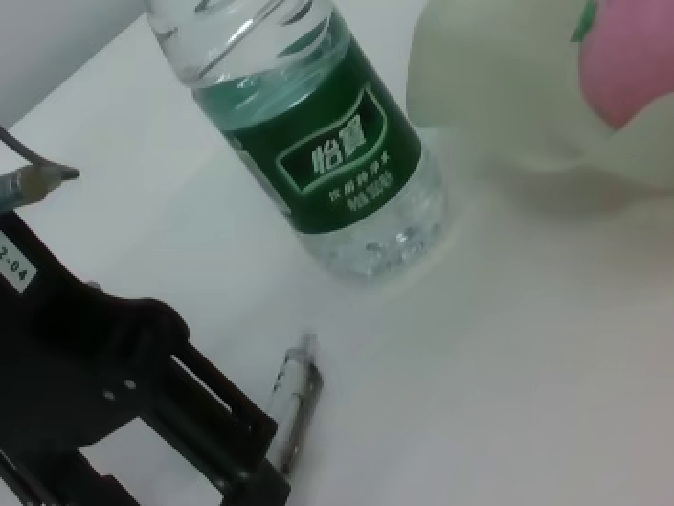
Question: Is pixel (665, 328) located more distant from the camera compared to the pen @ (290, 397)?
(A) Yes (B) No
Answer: (B) No

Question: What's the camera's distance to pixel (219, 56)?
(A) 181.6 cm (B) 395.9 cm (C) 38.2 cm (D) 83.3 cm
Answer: (C) 38.2 cm

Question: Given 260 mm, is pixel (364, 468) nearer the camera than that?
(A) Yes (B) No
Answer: (B) No

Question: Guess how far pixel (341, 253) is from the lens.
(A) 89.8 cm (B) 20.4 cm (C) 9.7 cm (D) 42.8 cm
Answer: (D) 42.8 cm

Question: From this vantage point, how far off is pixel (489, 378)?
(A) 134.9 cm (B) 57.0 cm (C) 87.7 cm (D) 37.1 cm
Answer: (D) 37.1 cm

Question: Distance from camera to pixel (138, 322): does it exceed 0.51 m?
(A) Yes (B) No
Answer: (B) No

